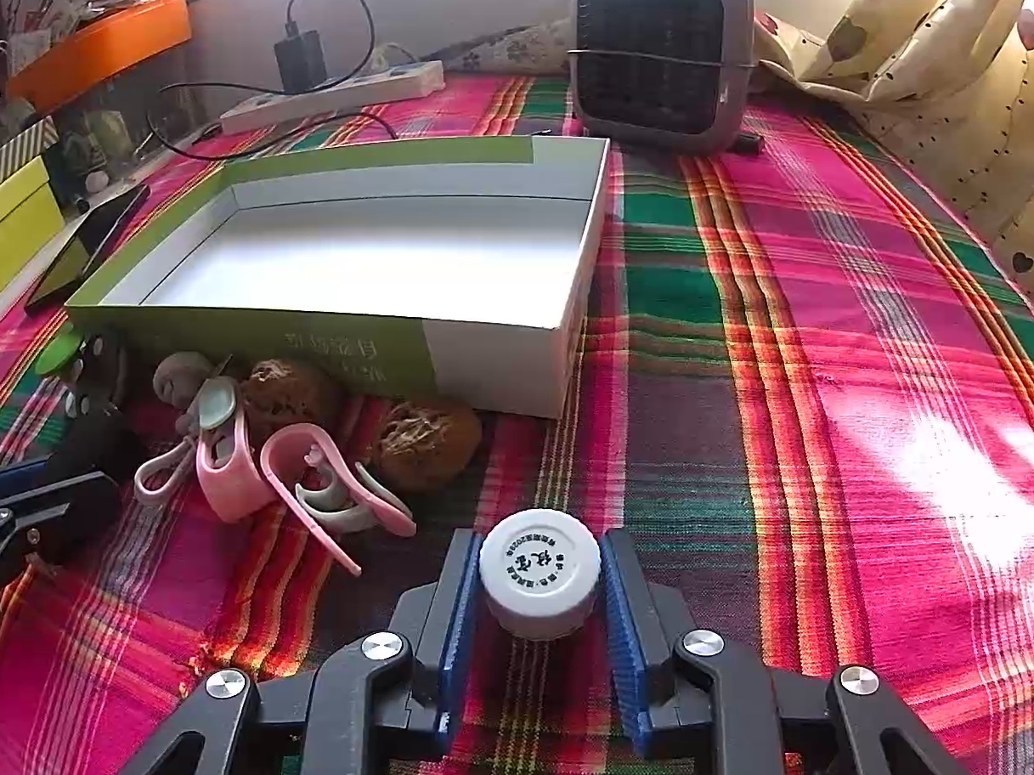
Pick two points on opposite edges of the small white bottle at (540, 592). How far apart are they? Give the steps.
Physical span ≈ 3.0 cm
Endpoints: (540, 509), (540, 641)
Apparent span = 641 − 509 = 132 px
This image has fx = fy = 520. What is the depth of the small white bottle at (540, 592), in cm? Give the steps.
Distance = focal length × physical span ÷ apparent span = 520 × 3.0 ÷ 132 = 11.8 cm
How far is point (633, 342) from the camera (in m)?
0.179
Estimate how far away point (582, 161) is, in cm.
23.2
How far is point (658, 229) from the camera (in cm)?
23.2
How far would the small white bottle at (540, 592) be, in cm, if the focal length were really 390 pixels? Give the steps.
Distance = focal length × physical span ÷ apparent span = 390 × 3.0 ÷ 132 = 8.9 cm
